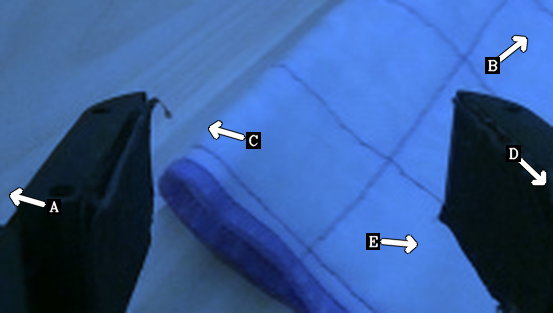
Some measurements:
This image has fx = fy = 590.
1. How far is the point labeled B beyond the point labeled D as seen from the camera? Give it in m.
roughly 0.13 m
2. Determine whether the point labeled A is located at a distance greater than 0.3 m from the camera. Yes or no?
no
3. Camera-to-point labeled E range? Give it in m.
roughly 0.16 m
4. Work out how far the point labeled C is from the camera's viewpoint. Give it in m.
roughly 0.16 m
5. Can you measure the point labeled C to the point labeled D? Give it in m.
roughly 0.10 m
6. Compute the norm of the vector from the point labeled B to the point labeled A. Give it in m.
roughly 0.17 m
